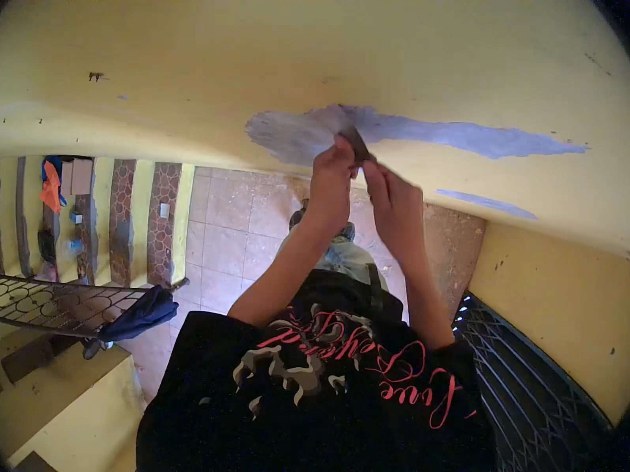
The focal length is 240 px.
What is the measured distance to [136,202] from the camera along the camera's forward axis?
1497 mm

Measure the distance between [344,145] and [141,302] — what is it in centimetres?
169.0

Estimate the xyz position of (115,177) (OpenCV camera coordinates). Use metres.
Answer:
(-1.642, -0.484, 1.444)

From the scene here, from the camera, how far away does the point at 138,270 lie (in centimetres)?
171.0

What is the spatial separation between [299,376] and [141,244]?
2.077m

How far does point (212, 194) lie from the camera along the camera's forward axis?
1857mm

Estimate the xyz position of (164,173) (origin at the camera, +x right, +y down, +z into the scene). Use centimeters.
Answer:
(-122.0, -50.7, 164.1)

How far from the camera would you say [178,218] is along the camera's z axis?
5.793 feet

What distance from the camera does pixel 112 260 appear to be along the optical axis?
1554 millimetres

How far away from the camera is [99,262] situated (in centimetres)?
145.0

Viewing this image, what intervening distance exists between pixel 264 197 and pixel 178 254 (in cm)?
88.4

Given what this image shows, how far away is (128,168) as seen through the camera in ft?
4.691

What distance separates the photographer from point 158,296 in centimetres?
140.8

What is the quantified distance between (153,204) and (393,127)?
2.017 m

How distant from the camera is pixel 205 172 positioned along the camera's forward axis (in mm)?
1844

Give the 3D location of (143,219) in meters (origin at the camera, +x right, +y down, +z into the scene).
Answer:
(-1.412, -0.136, 1.629)
